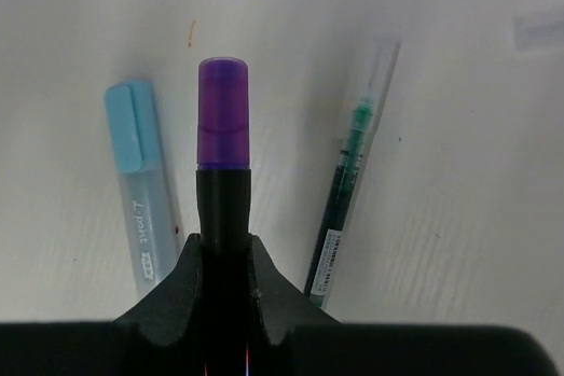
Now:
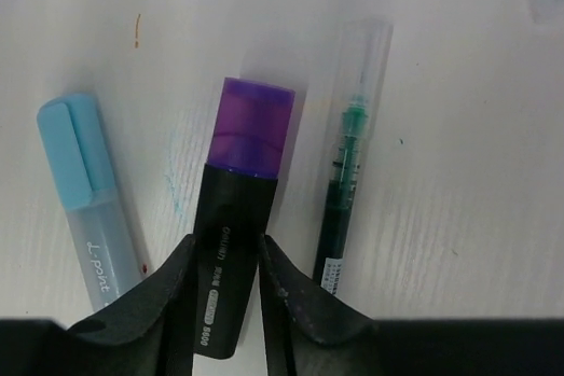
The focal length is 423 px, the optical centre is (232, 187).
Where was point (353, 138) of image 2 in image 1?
[359, 132]
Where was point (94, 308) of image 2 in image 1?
[132, 257]
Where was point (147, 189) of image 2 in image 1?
[186, 163]
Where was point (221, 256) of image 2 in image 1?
moved
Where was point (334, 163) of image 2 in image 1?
[342, 151]
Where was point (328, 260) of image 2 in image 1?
[329, 231]
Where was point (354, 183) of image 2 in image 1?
[357, 169]
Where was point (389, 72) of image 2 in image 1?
[394, 80]
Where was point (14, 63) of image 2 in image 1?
[88, 52]
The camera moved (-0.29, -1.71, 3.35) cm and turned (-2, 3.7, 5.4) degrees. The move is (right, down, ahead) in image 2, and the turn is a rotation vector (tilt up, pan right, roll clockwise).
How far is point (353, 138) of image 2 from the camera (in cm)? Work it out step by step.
Match in image 1: (359, 132)
Lens distortion: small
With the camera's turn undone = (359, 132) rotated by (2, -3.7, -5.4) degrees = (324, 108)
Disparity in y = 108 - 138 = -30 px
Pixels from centre = 108 - 187 = -79 px
Depth = (focal length * move down - pixels from centre * move ahead) / disparity = (423 * (-1.71) - (-79) * 3.35) / (-30) = (-723.33 - (-264.65)) / (-30) = -458.68 / (-30) = 15.3 cm
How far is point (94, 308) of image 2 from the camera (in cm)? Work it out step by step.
Match in image 1: (132, 257)
Lens distortion: small
With the camera's turn undone = (132, 257) rotated by (2, -3.7, -5.4) degrees = (110, 253)
Disparity in y = 253 - 308 = -55 px
Pixels from centre = 253 - 187 = 66 px
Depth = (focal length * move down - pixels from centre * move ahead) / disparity = (423 * (-1.71) - 66 * 3.35) / (-55) = (-723.33 - 221.1) / (-55) = -944.43 / (-55) = 17.2 cm
